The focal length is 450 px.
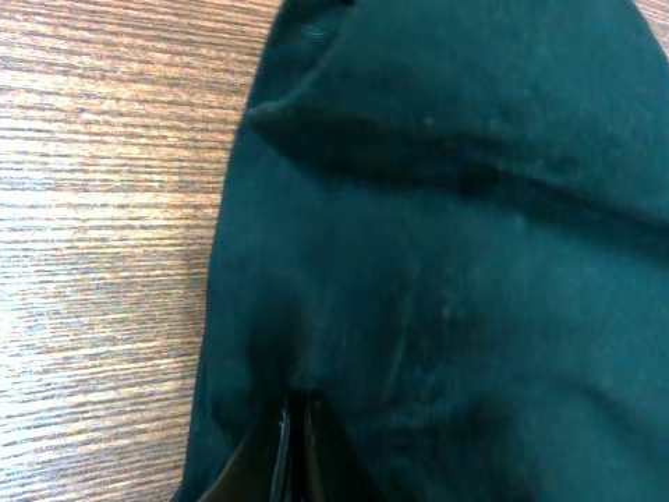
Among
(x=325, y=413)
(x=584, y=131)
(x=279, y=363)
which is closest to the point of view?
(x=325, y=413)

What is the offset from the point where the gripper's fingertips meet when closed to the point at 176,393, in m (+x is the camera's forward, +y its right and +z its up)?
(0.001, -0.026, 0.003)

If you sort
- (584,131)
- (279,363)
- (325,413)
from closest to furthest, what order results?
(325,413), (279,363), (584,131)

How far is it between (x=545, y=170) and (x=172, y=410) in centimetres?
12.8

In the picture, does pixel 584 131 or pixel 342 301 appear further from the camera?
pixel 584 131

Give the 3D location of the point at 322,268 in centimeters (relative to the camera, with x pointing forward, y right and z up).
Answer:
(11.1, -0.3, -0.4)

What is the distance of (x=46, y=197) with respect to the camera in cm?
9.2

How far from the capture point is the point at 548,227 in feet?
0.473

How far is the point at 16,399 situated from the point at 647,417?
171 mm

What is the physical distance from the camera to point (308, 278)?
109mm

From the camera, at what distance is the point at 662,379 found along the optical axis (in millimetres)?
151

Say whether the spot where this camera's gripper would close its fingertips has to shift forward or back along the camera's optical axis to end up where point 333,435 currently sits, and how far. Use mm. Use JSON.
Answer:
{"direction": "back", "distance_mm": 23}

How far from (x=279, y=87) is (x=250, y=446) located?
8.8cm

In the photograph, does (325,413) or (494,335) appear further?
(494,335)

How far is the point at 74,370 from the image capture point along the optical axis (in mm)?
88

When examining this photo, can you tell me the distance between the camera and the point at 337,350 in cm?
10.9

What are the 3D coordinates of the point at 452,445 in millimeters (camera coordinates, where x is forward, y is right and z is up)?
(118, 30, -50)

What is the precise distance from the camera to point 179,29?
11.1 centimetres

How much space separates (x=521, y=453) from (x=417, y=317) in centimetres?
4.8

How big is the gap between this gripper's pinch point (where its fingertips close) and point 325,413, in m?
0.016

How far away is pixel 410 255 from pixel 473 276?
0.020 metres

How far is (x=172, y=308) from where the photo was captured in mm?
98

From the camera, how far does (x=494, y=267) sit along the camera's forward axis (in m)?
0.131

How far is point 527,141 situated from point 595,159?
0.099 feet

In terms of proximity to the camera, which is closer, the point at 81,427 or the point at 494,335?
the point at 81,427

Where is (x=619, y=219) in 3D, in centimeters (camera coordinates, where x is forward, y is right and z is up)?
(15.8, 9.6, 1.1)

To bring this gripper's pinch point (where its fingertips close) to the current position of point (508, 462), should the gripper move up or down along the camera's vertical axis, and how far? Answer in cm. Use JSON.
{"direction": "down", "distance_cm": 2.2}
